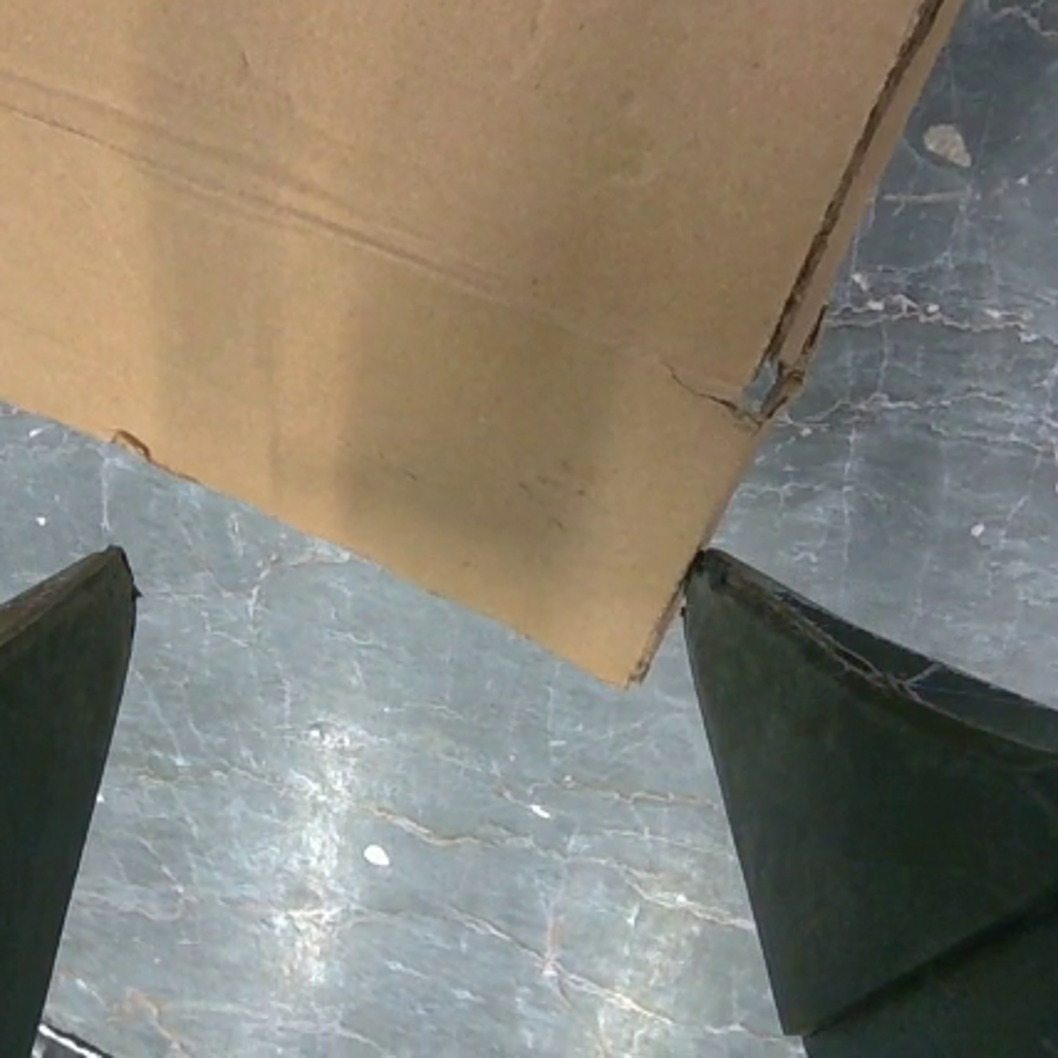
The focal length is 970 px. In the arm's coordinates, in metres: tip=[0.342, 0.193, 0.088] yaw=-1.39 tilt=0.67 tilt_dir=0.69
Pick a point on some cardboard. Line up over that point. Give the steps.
Cardboard: pixel (419, 201)
Going straight down, the gripper lands at: (431, 546)
Gap right in the image ≈ 0.002 m
Gap up in the image ≈ 0.056 m
Image right, in the arm's axes = (cos(yaw), sin(yaw)) = (cos(-1.39), sin(-1.39)) = (0.180, -0.984)
Image up, in the arm's axes = (-sin(yaw), cos(yaw)) = (0.984, 0.180)
Move = gap right · image right + gap up · image up = 0.002 · (0.180, -0.984) + 0.056 · (0.984, 0.180) = (0.055, 0.008) m
Goal = tip + move = (0.342, 0.193) + (0.055, 0.008) = (0.397, 0.201) m
Length of the move = √(0.055² + 0.008²) = 0.056 m
Lined up to begin with (within 0.02 m)? 0.056 ≥ 0.02, so no
